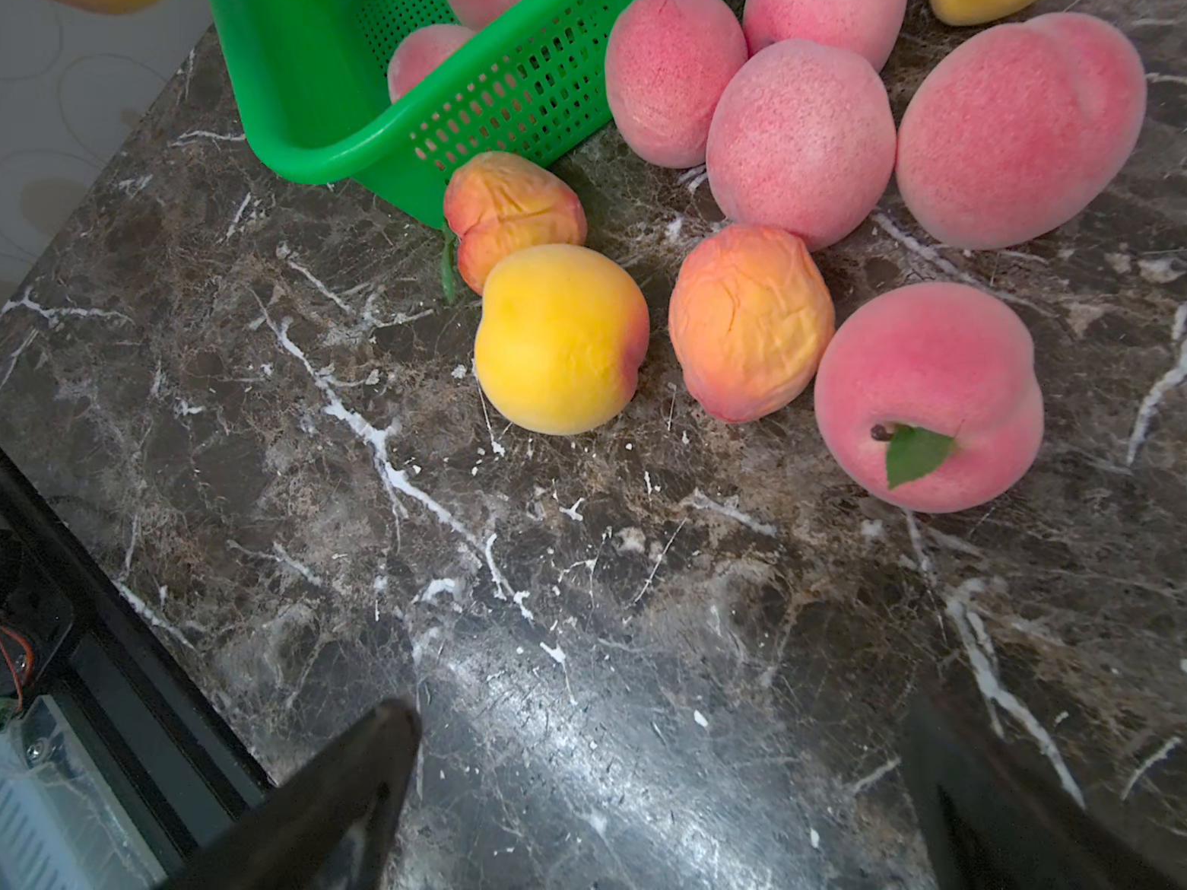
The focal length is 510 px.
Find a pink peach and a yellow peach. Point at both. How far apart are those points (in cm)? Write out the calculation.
Pink peach: at (1020, 124), depth ≈ 18.0 cm
Yellow peach: at (751, 311), depth ≈ 19.1 cm
Offset in the image plane ≈ 11.0 cm
Depth offset = 19.1 − 18.0 = 1.1 cm
Distance = √(offset in the image plane² + depth offset²) = √(11.0² + 1.1²) = 11.1 cm
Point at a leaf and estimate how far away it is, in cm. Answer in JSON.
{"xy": [918, 450], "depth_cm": 15.9}
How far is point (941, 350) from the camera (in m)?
0.164
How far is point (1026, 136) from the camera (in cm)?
18.0
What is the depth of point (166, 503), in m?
0.341
